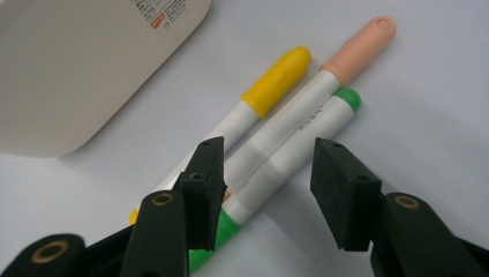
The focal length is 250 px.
width of the yellow cap @ x=279, y=79? Tell me briefly.
My estimate is 1.5 cm.
please estimate depth for the yellow cap @ x=279, y=79
Tell me briefly.
Roughly 13.7 cm.
